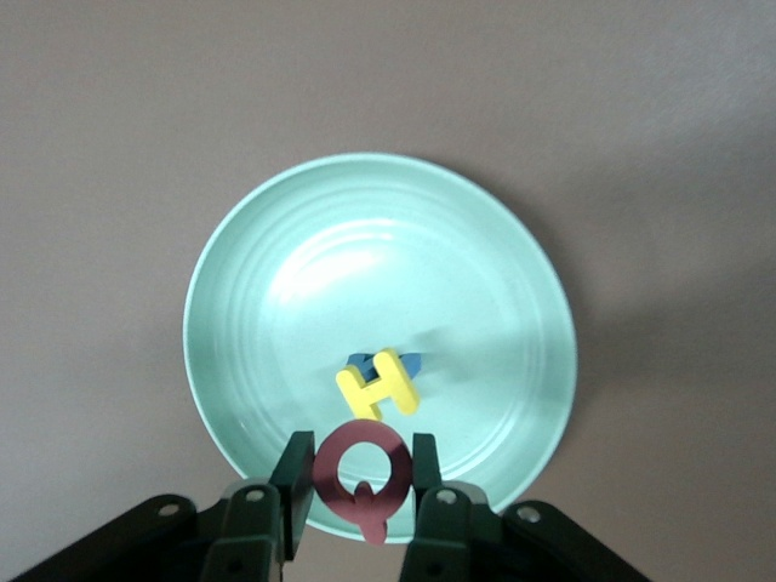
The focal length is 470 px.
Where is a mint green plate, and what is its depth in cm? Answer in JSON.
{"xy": [357, 254], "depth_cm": 24.7}
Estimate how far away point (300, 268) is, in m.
0.255
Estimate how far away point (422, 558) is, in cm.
8.7
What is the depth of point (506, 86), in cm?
22.2
